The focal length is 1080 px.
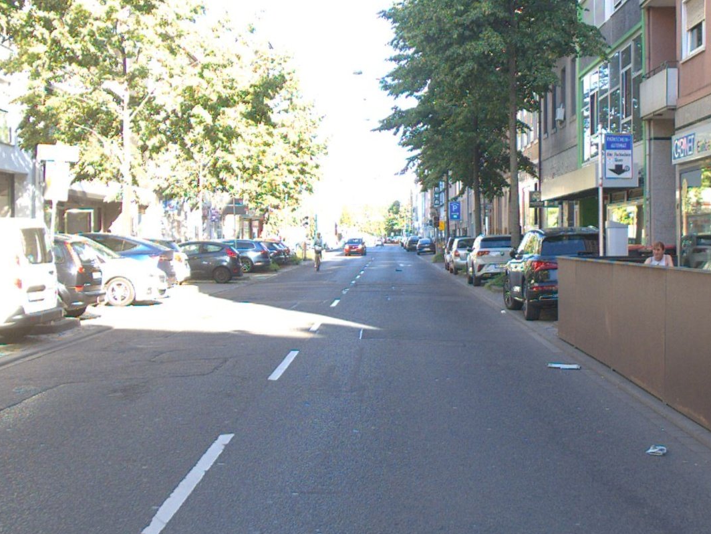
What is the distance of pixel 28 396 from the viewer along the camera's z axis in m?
11.1

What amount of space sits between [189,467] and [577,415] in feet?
12.5

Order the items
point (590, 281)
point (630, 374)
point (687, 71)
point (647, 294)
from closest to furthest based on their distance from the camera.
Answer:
1. point (647, 294)
2. point (630, 374)
3. point (590, 281)
4. point (687, 71)

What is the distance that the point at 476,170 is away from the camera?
42.7 m

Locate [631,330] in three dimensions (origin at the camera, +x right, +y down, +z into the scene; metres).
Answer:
(3.04, 0.67, 11.80)

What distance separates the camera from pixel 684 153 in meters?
24.1

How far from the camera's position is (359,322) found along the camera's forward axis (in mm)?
18616

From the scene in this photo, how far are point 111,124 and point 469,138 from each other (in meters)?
13.9

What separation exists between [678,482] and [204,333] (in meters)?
11.6

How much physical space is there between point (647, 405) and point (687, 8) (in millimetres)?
17059

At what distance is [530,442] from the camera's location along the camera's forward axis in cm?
813

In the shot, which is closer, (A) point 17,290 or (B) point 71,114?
(A) point 17,290

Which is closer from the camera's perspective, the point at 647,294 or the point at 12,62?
the point at 647,294

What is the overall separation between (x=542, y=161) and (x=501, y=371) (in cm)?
3663

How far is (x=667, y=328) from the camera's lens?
10180 millimetres

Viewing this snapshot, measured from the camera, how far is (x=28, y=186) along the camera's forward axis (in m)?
37.5

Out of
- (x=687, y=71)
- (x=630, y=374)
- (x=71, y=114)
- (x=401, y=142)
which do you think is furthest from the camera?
(x=401, y=142)

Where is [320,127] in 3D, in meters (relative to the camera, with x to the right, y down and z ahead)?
(-2.03, -7.79, 63.30)

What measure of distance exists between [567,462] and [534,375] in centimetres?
461

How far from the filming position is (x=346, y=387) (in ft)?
35.4

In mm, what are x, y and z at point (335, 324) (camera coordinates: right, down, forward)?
(-337, 914, 18034)

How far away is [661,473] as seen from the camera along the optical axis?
280 inches

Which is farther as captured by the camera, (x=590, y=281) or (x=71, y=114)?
(x=71, y=114)
